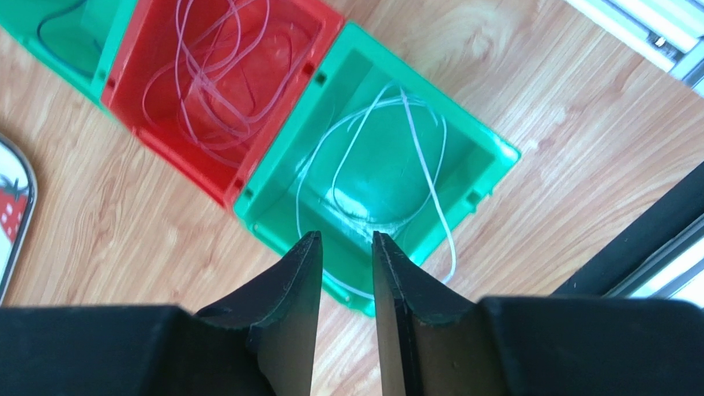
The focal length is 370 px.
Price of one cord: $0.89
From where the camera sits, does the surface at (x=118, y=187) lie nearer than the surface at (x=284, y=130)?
no
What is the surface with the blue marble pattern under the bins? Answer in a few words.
It's light wood grain, not blue marble.
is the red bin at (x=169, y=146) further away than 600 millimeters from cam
no
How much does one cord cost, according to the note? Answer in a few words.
$0.89
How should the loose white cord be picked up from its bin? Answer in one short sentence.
Pinch one loop gently and lift it slowly so it doesn't snag or tangle.
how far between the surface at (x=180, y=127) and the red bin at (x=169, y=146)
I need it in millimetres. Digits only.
29
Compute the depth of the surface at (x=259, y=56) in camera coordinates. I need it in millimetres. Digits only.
297
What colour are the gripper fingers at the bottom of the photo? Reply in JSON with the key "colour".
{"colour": "black"}
